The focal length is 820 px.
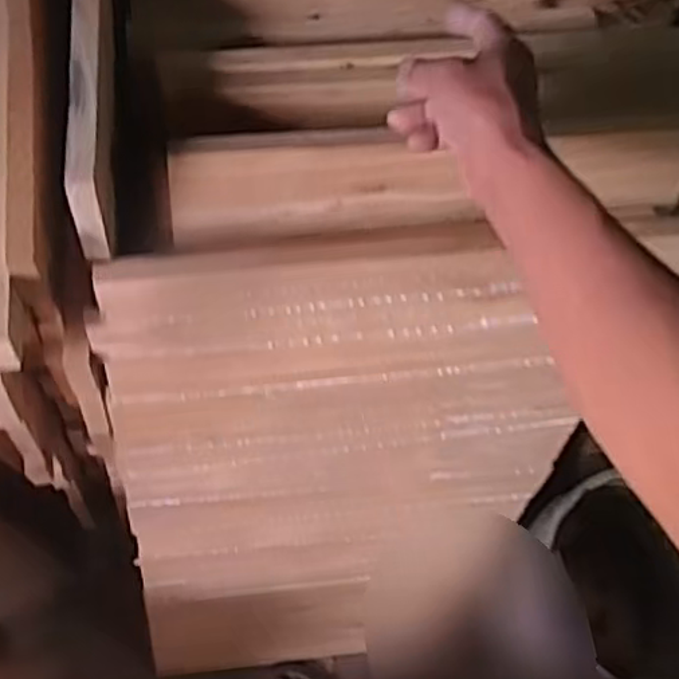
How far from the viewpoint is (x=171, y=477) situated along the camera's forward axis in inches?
32.07

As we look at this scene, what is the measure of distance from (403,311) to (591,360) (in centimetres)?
24.9

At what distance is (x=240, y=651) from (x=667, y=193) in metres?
0.95

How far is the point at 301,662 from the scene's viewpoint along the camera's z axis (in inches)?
53.28

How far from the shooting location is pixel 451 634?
1.36 m

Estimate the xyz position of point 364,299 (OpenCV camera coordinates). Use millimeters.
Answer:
(17, -33, 649)

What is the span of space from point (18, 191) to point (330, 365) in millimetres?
296

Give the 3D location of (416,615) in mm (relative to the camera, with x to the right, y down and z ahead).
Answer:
(113, 430, 1357)

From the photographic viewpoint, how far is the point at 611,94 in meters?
0.76

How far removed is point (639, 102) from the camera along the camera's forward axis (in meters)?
0.75

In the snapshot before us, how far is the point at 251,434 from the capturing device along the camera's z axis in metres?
0.78

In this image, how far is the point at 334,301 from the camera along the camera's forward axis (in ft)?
2.11

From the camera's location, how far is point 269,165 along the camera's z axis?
2.029 ft

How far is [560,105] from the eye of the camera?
31.14 inches

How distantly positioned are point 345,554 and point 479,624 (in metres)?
0.36

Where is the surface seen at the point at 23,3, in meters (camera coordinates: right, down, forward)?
(-0.256, -0.272, 0.613)

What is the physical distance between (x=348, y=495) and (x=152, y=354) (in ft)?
1.19
